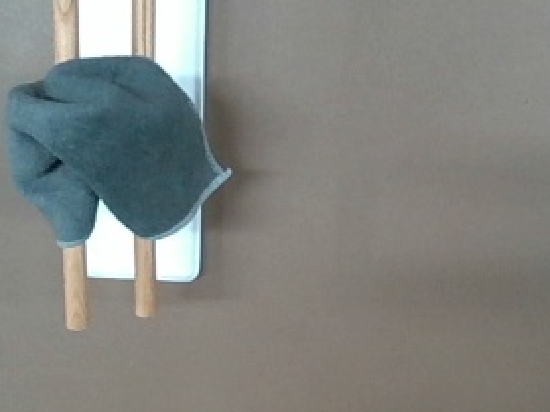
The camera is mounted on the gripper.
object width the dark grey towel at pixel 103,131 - 115 millimetres
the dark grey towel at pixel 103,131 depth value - 434 millimetres
